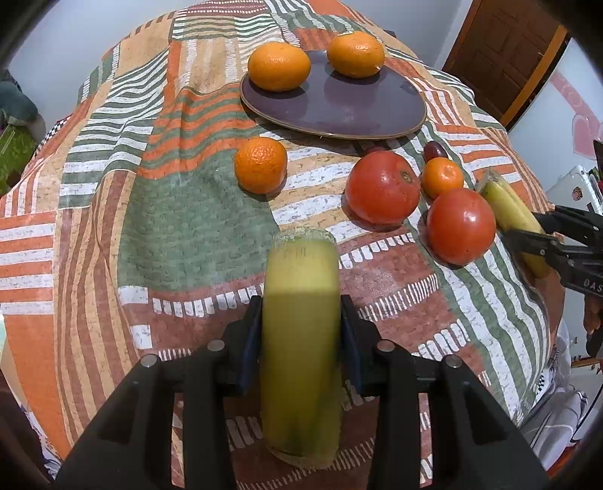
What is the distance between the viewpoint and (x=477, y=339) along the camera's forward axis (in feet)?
0.344

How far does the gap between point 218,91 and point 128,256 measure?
0.194 metres

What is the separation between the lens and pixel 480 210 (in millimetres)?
108

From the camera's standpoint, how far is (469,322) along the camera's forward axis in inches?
4.41

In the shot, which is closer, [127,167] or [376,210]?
[376,210]

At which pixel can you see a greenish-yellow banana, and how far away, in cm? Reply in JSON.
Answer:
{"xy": [300, 302], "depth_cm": 9.4}

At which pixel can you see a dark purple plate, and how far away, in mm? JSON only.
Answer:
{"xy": [339, 109], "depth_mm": 191}

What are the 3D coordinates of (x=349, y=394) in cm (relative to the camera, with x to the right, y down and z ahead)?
(2.3, 7.4, 9.5)

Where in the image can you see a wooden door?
[505, 53]

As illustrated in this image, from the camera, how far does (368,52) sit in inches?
7.10

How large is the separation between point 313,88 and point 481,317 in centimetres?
25.4

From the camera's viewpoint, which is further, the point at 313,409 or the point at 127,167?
the point at 127,167

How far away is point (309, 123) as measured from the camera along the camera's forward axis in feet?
0.565

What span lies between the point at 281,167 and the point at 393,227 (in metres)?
0.081

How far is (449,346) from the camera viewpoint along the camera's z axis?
106 millimetres

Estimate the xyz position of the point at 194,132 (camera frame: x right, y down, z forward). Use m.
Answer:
(-0.097, -0.099, 0.174)

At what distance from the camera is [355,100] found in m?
0.203

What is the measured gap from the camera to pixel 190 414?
0.147 ft

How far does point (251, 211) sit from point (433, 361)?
12.9 centimetres
